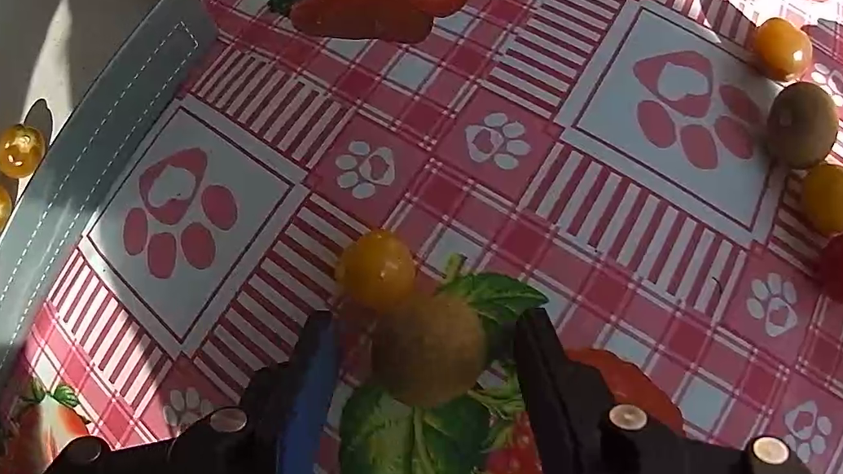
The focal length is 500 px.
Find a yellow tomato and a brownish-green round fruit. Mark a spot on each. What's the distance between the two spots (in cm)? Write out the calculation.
Yellow tomato: pixel (375, 269), depth: about 12.2 cm
Brownish-green round fruit: pixel (428, 347), depth: about 11.6 cm
Gap in the image plane: about 2.2 cm
Depth gap = 12.2 - 11.6 = 0.6 cm
Straight-line distance = sqrt(gap in the image plane^2 + depth gap^2) = sqrt(2.2^2 + 0.6^2) = 2.3 cm
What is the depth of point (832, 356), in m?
0.109
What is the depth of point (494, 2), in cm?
17.0
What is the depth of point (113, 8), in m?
0.200
